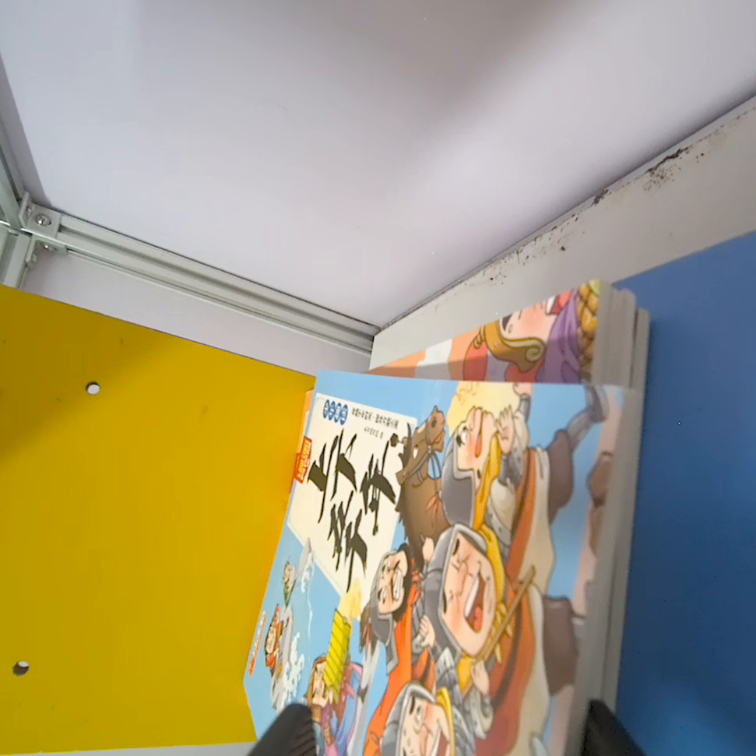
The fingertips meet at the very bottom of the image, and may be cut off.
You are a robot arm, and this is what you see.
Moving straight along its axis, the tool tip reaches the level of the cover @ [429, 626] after two inches.
